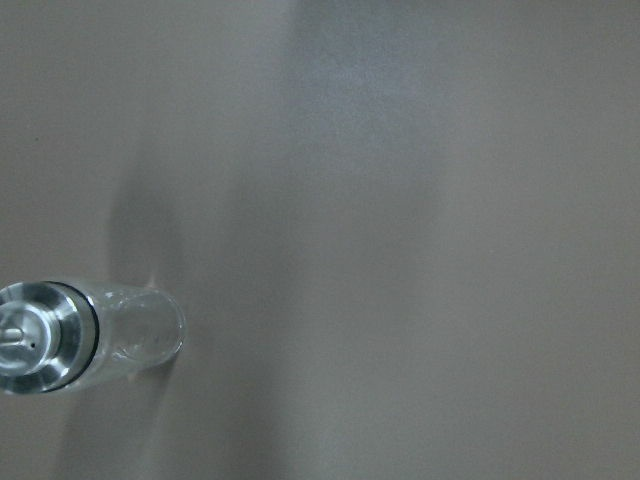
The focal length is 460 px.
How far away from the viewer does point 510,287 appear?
0.39m

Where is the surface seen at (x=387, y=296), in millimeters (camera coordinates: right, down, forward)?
(55, 48, 384)

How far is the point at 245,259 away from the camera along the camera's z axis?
38.3cm

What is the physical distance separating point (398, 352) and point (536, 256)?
14.3cm

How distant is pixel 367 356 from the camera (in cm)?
37.8

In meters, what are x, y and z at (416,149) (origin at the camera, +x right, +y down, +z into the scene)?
(0.082, -0.077, 0.399)

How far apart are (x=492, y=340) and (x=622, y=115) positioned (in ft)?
0.76

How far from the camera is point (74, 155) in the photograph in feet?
1.27

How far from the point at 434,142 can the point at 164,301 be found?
25.7cm

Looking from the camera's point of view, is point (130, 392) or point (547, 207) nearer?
point (130, 392)

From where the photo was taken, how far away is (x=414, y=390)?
1.233 feet

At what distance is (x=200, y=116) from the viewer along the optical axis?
395mm

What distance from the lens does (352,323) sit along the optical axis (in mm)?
380

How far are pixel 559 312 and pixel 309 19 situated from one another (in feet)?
1.09

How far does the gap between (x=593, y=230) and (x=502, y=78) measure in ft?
0.51

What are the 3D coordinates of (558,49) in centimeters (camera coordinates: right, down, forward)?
(21.3, -17.0, 41.4)

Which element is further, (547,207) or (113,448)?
(547,207)

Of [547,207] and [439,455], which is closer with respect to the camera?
[439,455]

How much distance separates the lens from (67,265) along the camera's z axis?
0.38 m

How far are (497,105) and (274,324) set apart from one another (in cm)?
27.0

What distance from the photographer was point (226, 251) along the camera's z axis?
383 mm
